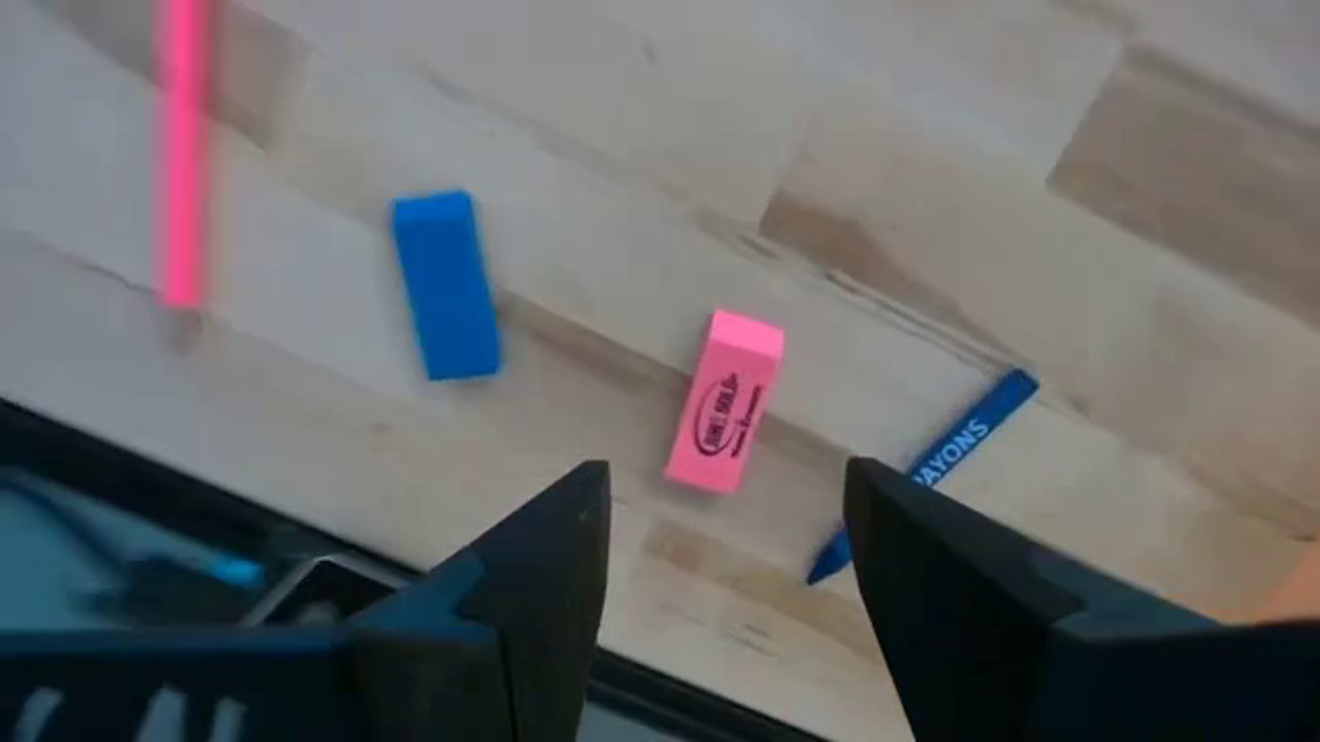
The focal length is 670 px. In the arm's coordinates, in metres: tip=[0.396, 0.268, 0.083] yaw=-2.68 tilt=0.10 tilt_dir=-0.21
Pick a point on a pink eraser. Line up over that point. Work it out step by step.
Pink eraser: pixel (745, 341)
Going straight down, the gripper lands at: (736, 357)
Gap right in the picture ~ 0.002 m
Gap up in the picture ~ 0.004 m
Picture right, in the arm's axes = (cos(yaw), sin(yaw)) = (cos(-2.68), sin(-2.68)) = (-0.895, -0.445)
Picture up, in the arm's axes = (-sin(yaw), cos(yaw)) = (0.445, -0.895)
Move = gap right * picture right + gap up * picture up = 0.002 * (-0.895, -0.445) + 0.004 * (0.445, -0.895) = (0.000, -0.004) m
New position = tip + move = (0.396, 0.268) + (0.000, -0.004) = (0.396, 0.264) m
Distance to move = sqrt(0.000**2 + (-0.004)**2) = 0.004 m
Lined up already (within 0.02 m)? 0.004 < 0.02, so yes
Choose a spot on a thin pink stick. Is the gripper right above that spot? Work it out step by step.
Thin pink stick: pixel (190, 93)
Going straight down, the gripper lands at: (736, 357)
Gap right in the picture ~ -0.145 m
Gap up in the picture ~ 0.070 m
Picture right, in the arm's axes = (cos(yaw), sin(yaw)) = (cos(-2.68), sin(-2.68)) = (-0.895, -0.445)
Picture up, in the arm's axes = (-sin(yaw), cos(yaw)) = (0.445, -0.895)
Move = gap right * picture right + gap up * picture up = -0.145 * (-0.895, -0.445) + 0.070 * (0.445, -0.895) = (0.161, 0.002) m
New position = tip + move = (0.396, 0.268) + (0.161, 0.002) = (0.557, 0.270) m
Distance to move = sqrt(0.161**2 + 0.002**2) = 0.161 m
Lined up (within 0.02 m)? 0.161 >= 0.02, so no
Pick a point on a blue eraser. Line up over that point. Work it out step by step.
Blue eraser: pixel (438, 240)
Going straight down, the gripper lands at: (736, 357)
Gap right in the picture ~ -0.081 m
Gap up in the picture ~ 0.032 m
Picture right, in the arm's axes = (cos(yaw), sin(yaw)) = (cos(-2.68), sin(-2.68)) = (-0.895, -0.445)
Picture up, in the arm's axes = (-sin(yaw), cos(yaw)) = (0.445, -0.895)
Move = gap right * picture right + gap up * picture up = -0.081 * (-0.895, -0.445) + 0.032 * (0.445, -0.895) = (0.087, 0.007) m
New position = tip + move = (0.396, 0.268) + (0.087, 0.007) = (0.483, 0.275) m
Distance to move = sqrt(0.087**2 + 0.007**2) = 0.087 m
Lined up already (within 0.02 m)? 0.087 >= 0.02, so no
